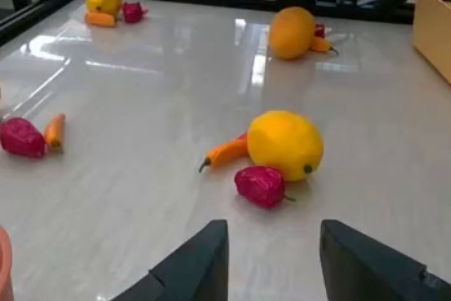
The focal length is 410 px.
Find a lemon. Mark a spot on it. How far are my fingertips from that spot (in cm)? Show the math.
Where the fingertips would meet: pixel (276, 245), depth ≈ 11.0 cm
Lemon: pixel (283, 139), depth ≈ 30.1 cm
Ahead = object depth - fingertip depth = 30.1 - 11.0 = 19.1 cm
Right of the fingertips ≈ 2.3 cm
Down from the fingertips ≈ -4.4 cm
Total distance = √(ahead² + right² + down²) = √(19.1² + 2.3² + (-4.4)²) = 19.7 cm
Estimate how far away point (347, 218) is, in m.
0.293
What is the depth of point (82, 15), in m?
0.606
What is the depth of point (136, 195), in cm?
30.2
